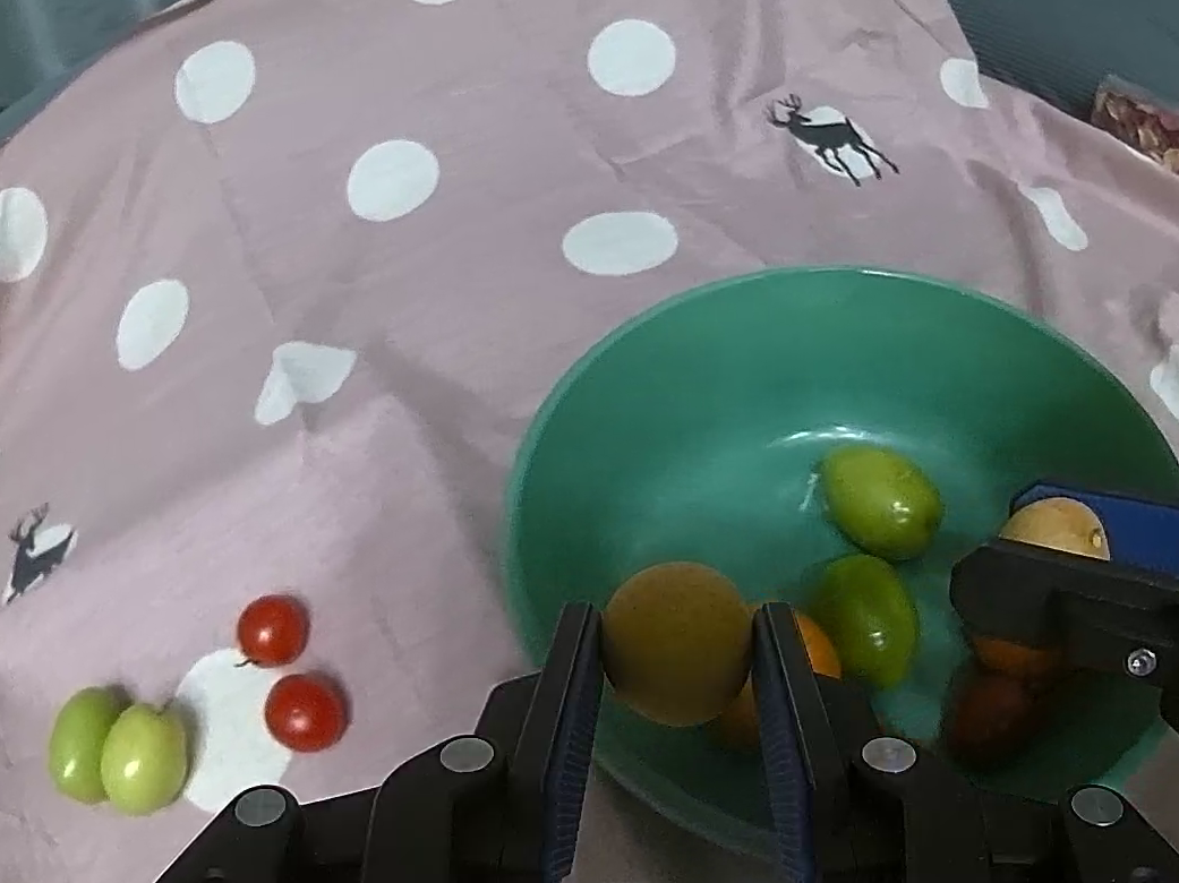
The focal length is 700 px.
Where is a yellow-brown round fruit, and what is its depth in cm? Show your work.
Position in the image: (676, 667)
Endpoints: (678, 562), (678, 727)
Apparent span = 727 - 562 = 165 px
True span ≈ 2.8 cm
Depth = focal length × true span / apparent span = 700 × 2.8 / 165 = 11.9 cm
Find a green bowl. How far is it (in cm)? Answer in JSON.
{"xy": [801, 288], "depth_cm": 25.5}
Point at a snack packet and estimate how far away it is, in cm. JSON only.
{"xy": [1158, 129], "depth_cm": 43.6}
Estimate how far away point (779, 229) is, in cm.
41.5
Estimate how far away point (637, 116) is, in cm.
47.3
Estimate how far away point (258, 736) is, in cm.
21.5
